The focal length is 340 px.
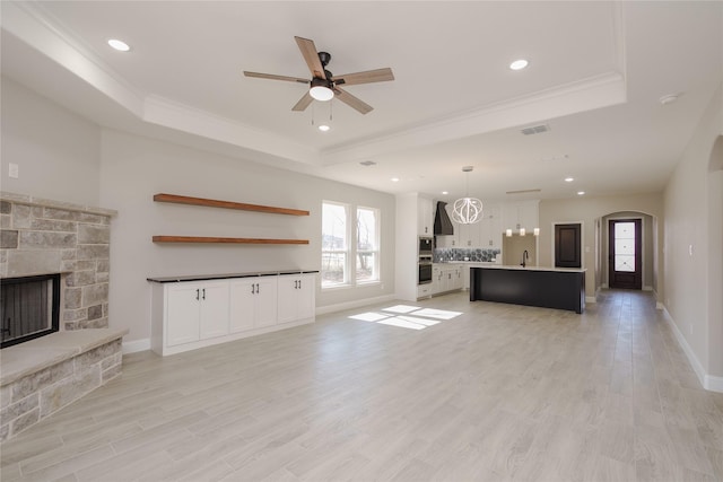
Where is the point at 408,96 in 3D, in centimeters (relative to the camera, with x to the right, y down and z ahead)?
(49, -152, 361)

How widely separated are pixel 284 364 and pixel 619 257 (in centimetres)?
1193

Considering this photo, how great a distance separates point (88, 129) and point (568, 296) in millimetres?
8365

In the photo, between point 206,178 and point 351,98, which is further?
point 206,178

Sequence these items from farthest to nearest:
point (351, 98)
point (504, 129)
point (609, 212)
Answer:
point (609, 212) > point (504, 129) > point (351, 98)

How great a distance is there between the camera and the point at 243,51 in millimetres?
2885

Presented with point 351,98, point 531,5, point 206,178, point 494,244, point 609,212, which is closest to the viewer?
point 531,5

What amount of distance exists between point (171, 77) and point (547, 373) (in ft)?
15.9

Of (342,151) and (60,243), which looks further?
(342,151)

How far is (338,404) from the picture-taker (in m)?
2.88

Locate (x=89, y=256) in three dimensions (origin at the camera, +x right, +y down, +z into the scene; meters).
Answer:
(-2.94, 0.17, 3.73)

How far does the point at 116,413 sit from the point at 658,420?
4.20 meters

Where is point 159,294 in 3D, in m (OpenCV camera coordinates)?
(-2.45, 0.64, 4.18)

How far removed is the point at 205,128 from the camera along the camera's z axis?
4.22 metres

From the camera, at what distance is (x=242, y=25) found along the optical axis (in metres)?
2.56

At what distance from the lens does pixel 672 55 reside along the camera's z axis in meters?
2.46

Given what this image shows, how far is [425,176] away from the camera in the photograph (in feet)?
21.4

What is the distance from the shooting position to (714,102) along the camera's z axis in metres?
3.03

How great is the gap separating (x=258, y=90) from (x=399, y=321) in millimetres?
4310

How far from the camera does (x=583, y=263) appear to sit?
28.7 ft

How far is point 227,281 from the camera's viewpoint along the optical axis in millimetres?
4691

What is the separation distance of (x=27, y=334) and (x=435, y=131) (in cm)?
472

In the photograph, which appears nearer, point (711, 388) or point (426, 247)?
point (711, 388)
